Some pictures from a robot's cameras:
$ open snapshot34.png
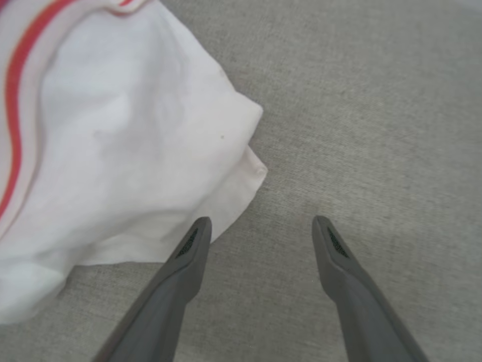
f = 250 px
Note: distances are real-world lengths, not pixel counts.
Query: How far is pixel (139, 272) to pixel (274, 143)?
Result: 3.7 in
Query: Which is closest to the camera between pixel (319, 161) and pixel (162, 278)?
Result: pixel (162, 278)
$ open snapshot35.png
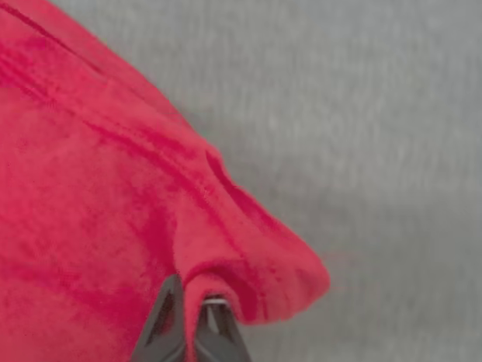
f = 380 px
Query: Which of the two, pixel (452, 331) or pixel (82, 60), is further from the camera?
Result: pixel (452, 331)
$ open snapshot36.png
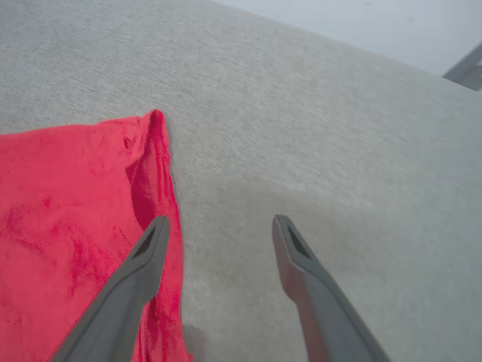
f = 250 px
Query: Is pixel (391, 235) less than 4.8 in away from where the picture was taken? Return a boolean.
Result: false
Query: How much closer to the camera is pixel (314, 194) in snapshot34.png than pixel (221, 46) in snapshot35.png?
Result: 1.7 in
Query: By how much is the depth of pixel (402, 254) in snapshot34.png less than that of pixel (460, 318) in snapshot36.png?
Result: 3.5 in
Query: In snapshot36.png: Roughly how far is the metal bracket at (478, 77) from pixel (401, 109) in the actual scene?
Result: 11.7 in
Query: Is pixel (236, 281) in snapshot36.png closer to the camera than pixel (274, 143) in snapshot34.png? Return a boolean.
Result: false
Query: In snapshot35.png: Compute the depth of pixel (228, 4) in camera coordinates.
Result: 7.1 in
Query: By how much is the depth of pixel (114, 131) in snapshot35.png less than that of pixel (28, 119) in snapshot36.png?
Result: 2.4 in
